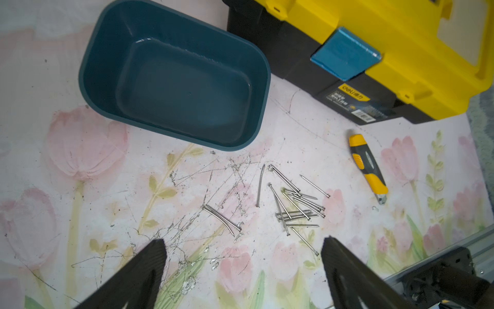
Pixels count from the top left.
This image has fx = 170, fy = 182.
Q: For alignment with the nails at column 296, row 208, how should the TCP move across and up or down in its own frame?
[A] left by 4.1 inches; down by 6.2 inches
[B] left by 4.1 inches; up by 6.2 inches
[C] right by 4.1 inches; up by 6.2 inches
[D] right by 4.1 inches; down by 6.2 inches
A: [D]
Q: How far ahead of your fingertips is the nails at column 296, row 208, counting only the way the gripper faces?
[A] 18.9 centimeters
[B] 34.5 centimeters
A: [A]
